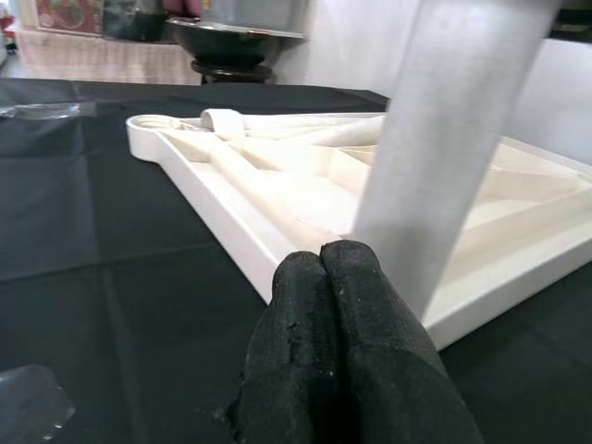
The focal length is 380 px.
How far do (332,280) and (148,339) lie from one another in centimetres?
15.1

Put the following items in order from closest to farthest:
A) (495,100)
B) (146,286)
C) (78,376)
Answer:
(495,100) → (78,376) → (146,286)

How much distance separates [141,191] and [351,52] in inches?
30.79

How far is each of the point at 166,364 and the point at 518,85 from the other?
0.185 metres

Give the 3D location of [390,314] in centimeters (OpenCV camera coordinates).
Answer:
(1.5, 1.6, 6.5)

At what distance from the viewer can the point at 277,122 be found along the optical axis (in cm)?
41.9

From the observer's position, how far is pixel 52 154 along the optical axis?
0.367 metres

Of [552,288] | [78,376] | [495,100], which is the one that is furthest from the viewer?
[552,288]

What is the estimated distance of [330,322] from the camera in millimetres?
67

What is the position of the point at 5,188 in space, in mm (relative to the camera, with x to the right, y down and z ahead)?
(-238, -28, 303)

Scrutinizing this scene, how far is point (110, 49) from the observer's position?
108.0cm

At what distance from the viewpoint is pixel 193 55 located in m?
1.026

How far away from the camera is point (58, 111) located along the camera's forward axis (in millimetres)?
459

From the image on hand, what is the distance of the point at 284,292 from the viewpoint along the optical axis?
74 mm

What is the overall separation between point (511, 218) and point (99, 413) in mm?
267

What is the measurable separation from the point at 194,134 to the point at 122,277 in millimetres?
179

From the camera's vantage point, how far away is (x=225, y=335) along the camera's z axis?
20.3 cm

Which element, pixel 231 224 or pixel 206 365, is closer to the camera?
pixel 206 365

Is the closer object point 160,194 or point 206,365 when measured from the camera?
point 206,365

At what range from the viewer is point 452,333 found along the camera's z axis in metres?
0.205

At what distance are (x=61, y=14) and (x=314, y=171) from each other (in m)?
1.042

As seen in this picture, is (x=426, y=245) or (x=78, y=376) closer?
(x=426, y=245)

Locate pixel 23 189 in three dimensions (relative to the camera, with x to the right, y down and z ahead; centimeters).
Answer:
(-22.6, -2.7, 30.7)
